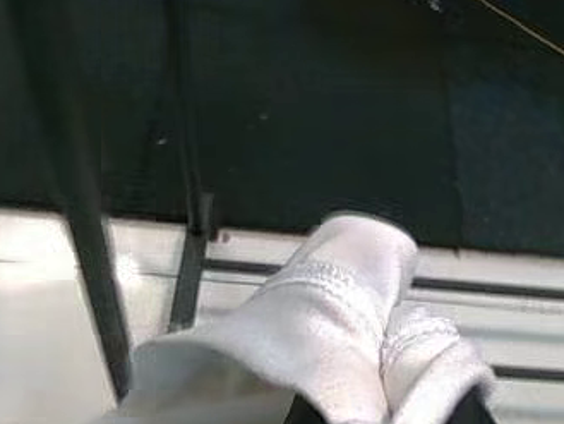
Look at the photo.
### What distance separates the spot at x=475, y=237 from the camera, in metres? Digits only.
0.953

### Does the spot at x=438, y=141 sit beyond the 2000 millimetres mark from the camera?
No

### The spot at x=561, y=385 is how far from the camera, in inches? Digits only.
33.0

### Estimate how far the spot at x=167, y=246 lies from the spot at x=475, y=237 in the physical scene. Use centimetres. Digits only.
42.2

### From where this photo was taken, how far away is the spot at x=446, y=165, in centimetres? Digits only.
102.9

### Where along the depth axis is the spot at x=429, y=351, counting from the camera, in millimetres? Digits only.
79

